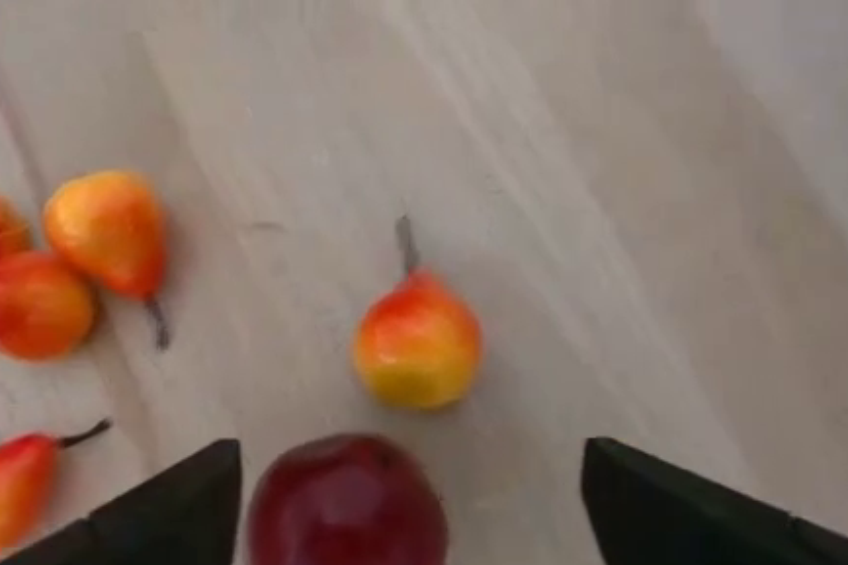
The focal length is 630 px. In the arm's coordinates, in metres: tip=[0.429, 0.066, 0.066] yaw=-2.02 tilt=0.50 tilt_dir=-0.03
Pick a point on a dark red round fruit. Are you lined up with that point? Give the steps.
Dark red round fruit: at (346, 536)
Where the gripper would land: (439, 446)
Error right in the image ≈ -0.015 m
Error up in the image ≈ -0.016 m
Image right, in the arm's axes = (cos(yaw), sin(yaw)) = (cos(-2.02), sin(-2.02)) = (-0.434, -0.901)
Image up, in the arm's axes = (-sin(yaw), cos(yaw)) = (0.901, -0.434)
Move = error right * image right + error up * image up = -0.015 * (-0.434, -0.901) + (-0.016) * (0.901, -0.434) = (-0.008, 0.020) m
Goal = tip + move = (0.429, 0.066) + (-0.008, 0.020) = (0.421, 0.086) m
Distance to move = sqrt((-0.008)^2 + 0.020^2) = 0.022 m
Lined up (within 0.02 m)? 0.022 >= 0.02, so no
